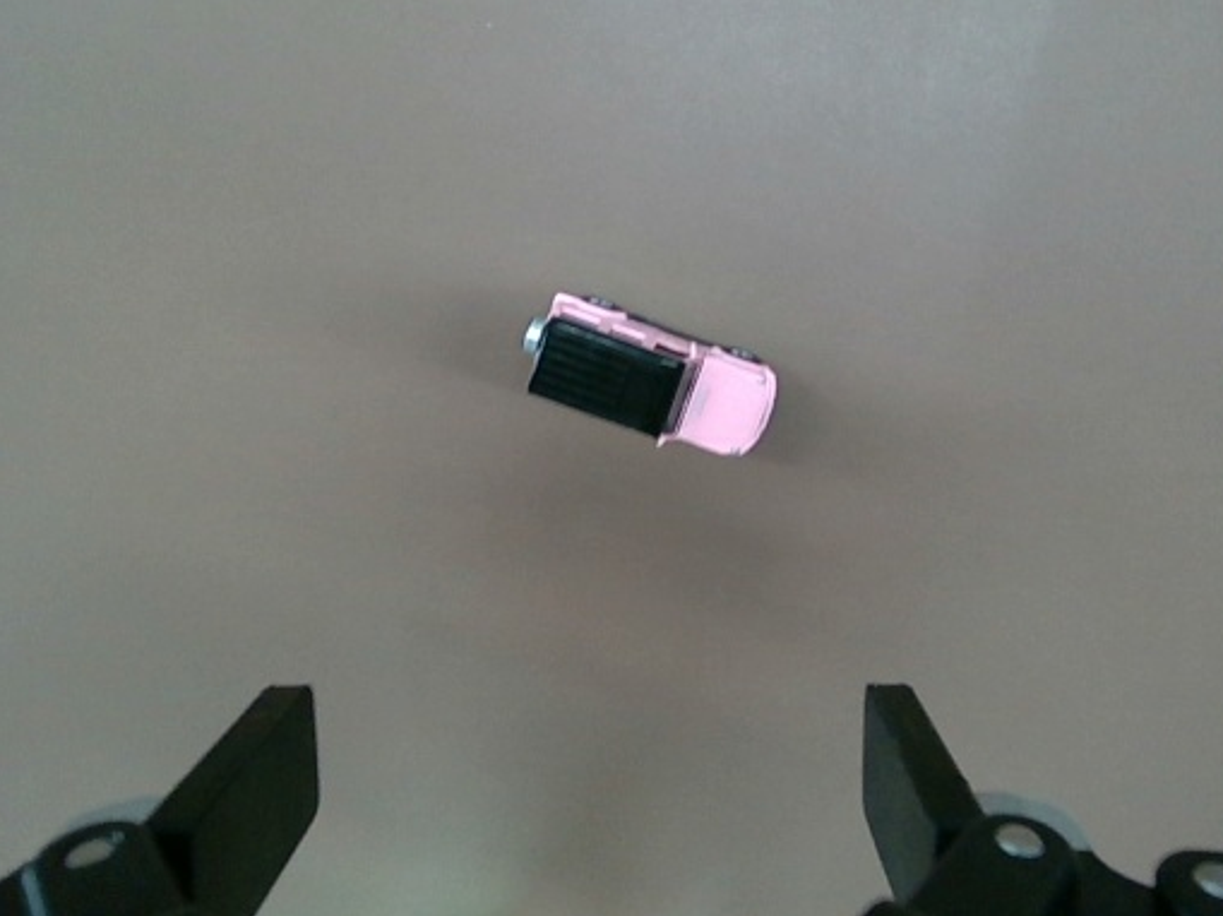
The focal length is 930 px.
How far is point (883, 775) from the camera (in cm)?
14.0
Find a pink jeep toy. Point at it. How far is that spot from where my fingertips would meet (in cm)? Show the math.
Where the fingertips would meet: at (592, 704), depth ~ 16.4 cm
Pink jeep toy: at (609, 364), depth ~ 45.8 cm
Ahead = object depth - fingertip depth = 45.8 - 16.4 = 29.4 cm
Right of the fingertips ~ -1.0 cm
Down from the fingertips ~ -5.6 cm
Straight-line distance = sqrt(ahead**2 + right**2 + down**2) = sqrt(29.4**2 + (-1.0)**2 + (-5.6)**2) = 29.9 cm
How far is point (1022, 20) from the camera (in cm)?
44.9
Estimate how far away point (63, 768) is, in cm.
60.0
